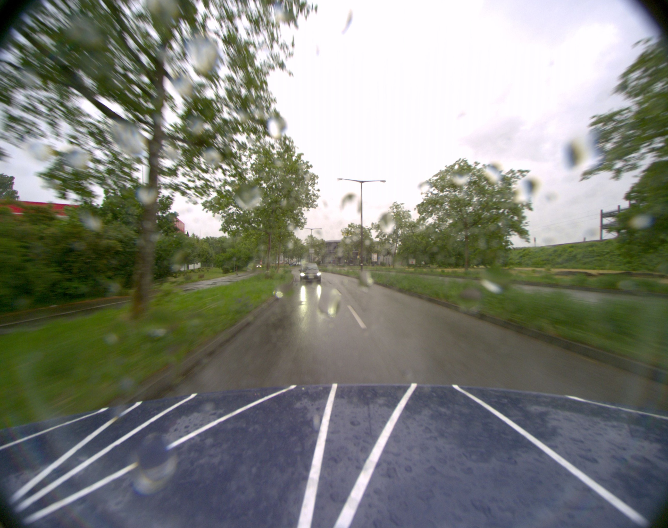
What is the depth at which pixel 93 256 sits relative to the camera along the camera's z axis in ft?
33.7

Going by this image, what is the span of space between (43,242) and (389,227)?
33501 mm

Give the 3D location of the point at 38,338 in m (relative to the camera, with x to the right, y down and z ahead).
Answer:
(-6.02, 1.45, 4.75)

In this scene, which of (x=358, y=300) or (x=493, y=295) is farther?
(x=358, y=300)

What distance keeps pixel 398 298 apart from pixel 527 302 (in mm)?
5192

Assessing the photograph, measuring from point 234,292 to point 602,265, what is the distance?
52.2m

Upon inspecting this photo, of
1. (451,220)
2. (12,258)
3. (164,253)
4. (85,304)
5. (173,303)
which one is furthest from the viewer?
(451,220)

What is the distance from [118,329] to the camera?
15.6 ft

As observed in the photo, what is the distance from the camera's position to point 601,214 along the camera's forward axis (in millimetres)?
69724

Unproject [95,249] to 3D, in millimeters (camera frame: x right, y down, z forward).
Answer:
(-10458, -756, 10253)

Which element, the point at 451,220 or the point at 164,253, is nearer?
the point at 164,253

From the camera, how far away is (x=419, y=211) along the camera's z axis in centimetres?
2267

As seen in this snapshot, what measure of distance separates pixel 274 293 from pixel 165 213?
20517mm

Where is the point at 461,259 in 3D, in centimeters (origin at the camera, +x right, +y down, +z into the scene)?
(2753, -161, 5106)

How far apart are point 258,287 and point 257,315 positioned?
6.60 metres

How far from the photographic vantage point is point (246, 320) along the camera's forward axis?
669cm

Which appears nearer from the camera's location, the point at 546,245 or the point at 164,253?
the point at 164,253

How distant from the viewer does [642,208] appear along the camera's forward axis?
71.6 feet

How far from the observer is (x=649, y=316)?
361 cm

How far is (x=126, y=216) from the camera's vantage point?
20.9 metres

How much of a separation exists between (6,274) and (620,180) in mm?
24372

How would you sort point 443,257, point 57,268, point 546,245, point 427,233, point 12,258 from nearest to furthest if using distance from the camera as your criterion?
1. point 12,258
2. point 57,268
3. point 427,233
4. point 443,257
5. point 546,245

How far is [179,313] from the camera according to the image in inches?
258
